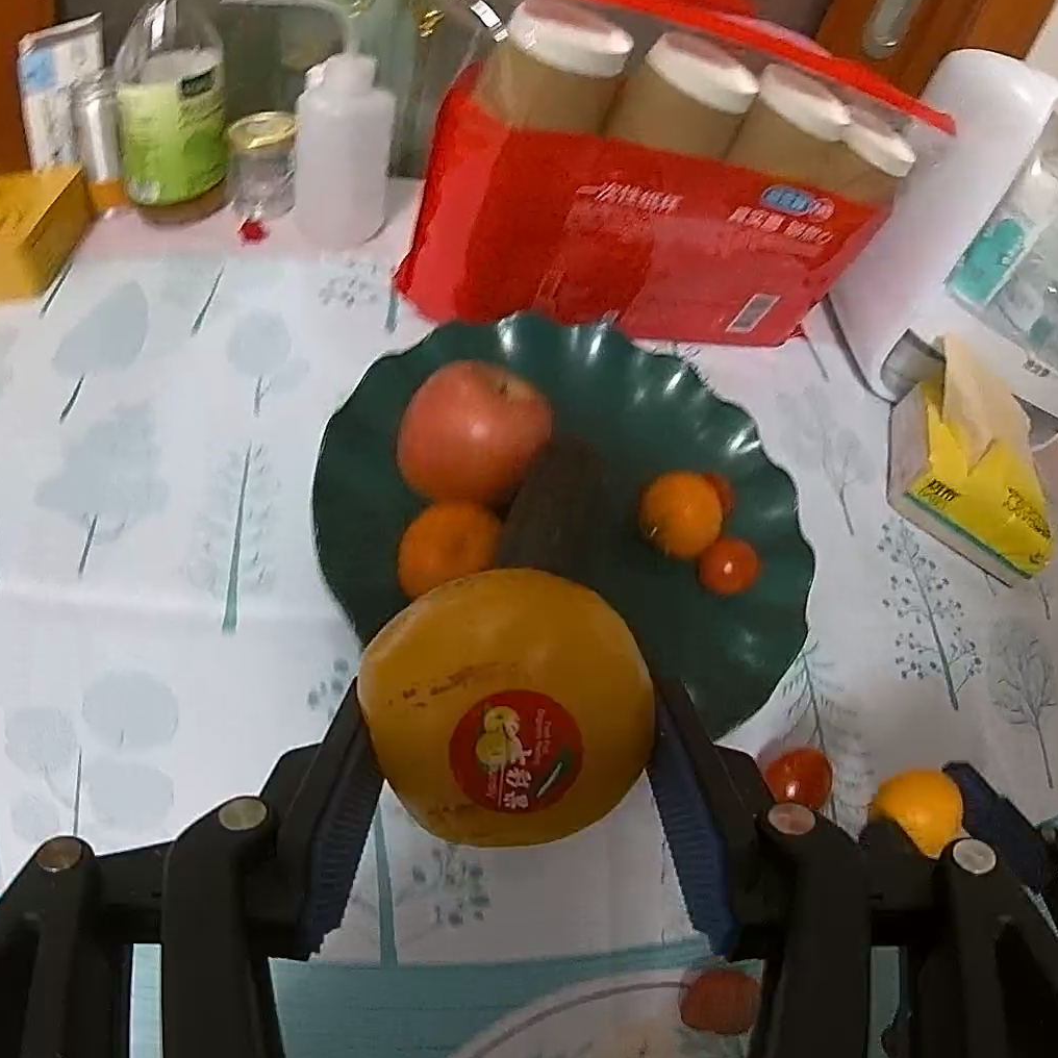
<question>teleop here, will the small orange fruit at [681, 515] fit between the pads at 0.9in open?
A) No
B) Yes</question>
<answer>A</answer>
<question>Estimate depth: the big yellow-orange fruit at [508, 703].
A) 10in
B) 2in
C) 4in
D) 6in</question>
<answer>C</answer>
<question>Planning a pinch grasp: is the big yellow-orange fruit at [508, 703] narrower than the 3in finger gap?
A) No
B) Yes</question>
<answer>B</answer>
